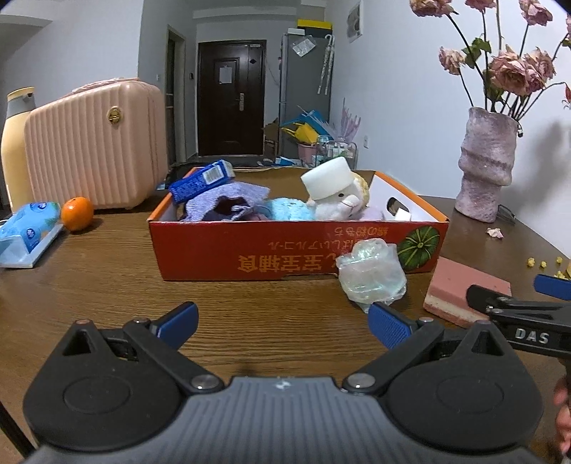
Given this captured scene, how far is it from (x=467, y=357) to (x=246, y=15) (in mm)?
5027

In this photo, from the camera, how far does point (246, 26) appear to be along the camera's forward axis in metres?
3.45

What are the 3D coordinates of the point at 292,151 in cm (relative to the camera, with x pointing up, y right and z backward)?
(97.8, 9.3, -288.6)

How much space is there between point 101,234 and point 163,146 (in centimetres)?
22.7

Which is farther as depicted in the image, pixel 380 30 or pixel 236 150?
pixel 236 150

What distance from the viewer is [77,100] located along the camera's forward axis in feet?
1.02

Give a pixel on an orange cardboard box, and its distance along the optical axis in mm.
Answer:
(286, 250), 262 mm

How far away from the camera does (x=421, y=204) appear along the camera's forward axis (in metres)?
0.33

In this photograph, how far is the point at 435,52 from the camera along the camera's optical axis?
0.81 m

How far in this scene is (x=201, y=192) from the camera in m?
0.30

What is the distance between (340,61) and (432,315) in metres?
2.69

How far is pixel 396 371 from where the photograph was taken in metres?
0.06

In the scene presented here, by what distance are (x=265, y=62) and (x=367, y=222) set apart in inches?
184.90

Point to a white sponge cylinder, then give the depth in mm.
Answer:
(327, 177), 301 mm

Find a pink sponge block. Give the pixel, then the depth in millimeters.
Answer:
(453, 278), 235 millimeters

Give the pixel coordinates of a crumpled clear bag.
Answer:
(371, 275)

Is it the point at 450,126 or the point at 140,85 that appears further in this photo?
the point at 450,126

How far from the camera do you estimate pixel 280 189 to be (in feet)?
1.52

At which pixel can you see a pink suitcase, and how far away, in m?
(95, 143), 0.357 m

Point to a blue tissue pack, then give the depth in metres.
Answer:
(202, 176), 0.294 metres

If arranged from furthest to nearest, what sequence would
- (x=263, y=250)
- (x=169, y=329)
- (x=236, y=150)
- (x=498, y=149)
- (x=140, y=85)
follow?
(x=236, y=150), (x=498, y=149), (x=140, y=85), (x=263, y=250), (x=169, y=329)

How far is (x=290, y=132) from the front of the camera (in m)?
2.60

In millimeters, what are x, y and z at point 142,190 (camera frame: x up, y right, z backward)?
(84, -251, -420)
